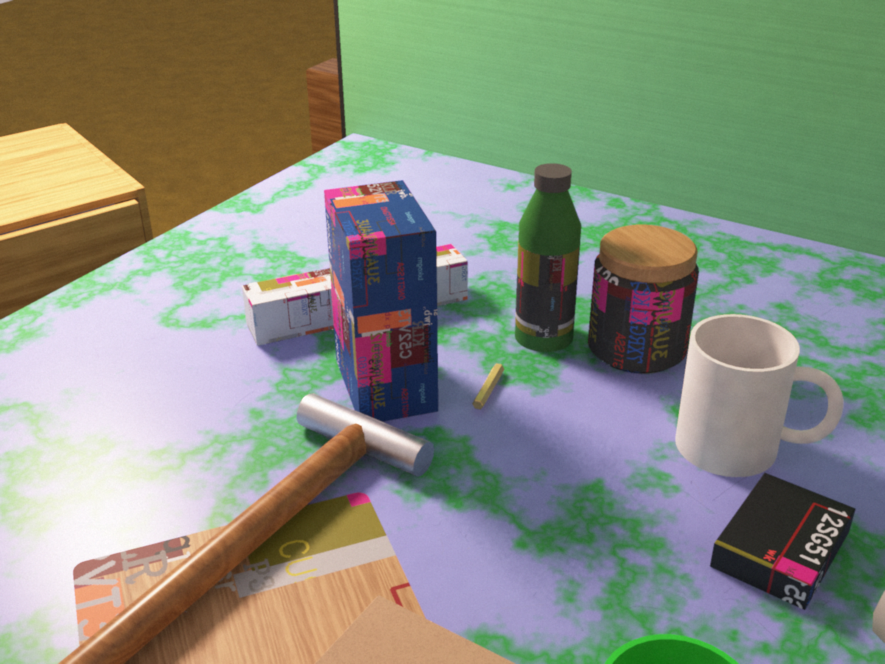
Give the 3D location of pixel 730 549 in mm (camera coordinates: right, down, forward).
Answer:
(183, 138, 641)

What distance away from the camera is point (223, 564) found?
0.638 metres

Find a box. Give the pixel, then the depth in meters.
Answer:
[782,539], 0.648 meters

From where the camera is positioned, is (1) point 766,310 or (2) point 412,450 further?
(1) point 766,310

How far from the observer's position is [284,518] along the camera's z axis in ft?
2.231

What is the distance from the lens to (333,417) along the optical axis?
0.758 metres

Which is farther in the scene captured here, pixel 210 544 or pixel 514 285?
pixel 514 285

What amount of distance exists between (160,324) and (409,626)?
0.462 meters

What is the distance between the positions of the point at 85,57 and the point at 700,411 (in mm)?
4250

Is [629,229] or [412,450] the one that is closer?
[412,450]

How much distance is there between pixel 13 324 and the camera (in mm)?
920

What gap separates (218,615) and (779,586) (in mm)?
351

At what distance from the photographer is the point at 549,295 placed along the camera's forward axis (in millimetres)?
846

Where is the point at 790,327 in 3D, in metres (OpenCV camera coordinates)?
(0.313, -0.004, 0.908)

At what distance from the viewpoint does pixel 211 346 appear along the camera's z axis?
887 mm

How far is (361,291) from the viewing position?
72.6 centimetres

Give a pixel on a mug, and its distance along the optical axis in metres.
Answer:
(744, 400), 0.698 metres

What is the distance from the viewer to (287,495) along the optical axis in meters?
0.685

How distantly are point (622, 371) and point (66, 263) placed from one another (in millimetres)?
809
